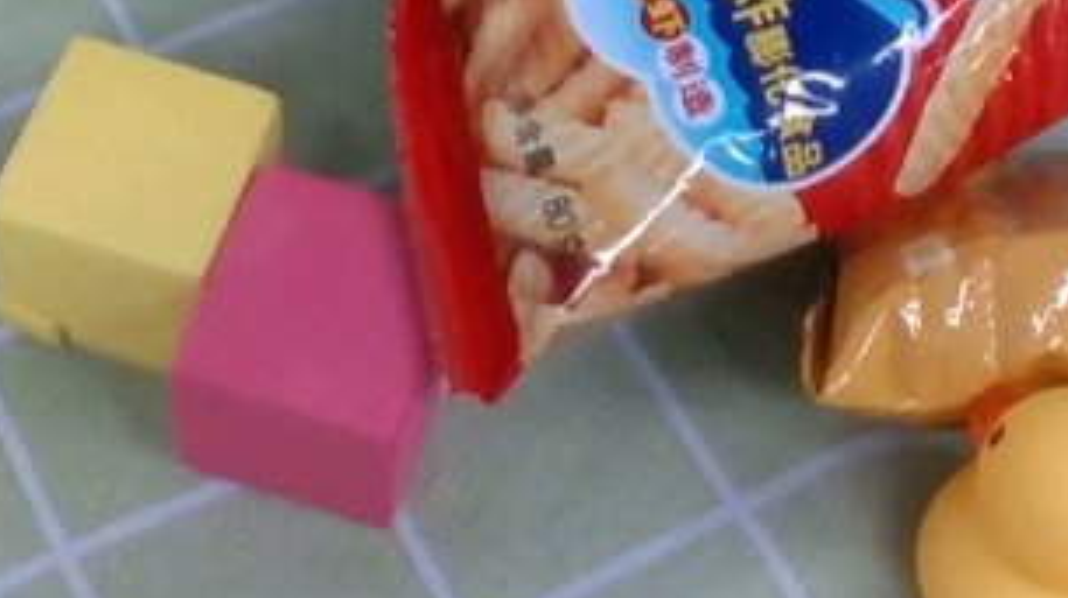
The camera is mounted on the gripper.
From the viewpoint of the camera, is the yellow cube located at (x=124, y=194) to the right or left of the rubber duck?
left

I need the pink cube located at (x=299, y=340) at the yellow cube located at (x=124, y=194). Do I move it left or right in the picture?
left

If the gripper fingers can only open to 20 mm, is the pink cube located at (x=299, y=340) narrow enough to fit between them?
no

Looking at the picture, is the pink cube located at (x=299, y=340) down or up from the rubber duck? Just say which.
up

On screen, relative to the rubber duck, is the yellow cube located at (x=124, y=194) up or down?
up

